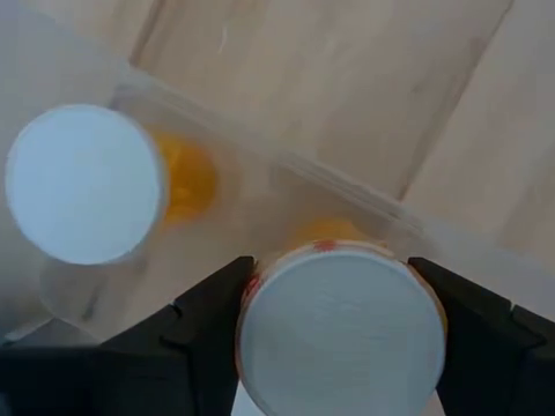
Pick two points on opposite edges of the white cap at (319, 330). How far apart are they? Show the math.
Real span ≈ 4.3 cm
Edges: (239, 330), (443, 330)
Span in the image = 443 − 239 = 204 px
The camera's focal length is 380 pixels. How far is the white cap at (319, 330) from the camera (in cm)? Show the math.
Distance from the camera = focal length × real span ÷ span in the image = 380 × 4.3 ÷ 204 = 8.0 cm
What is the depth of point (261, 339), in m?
0.08
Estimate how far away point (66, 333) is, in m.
0.18
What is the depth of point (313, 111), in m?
0.17
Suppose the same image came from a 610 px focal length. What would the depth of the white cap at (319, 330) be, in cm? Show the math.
Distance from the camera = focal length × real span ÷ span in the image = 610 × 4.3 ÷ 204 = 12.9 cm
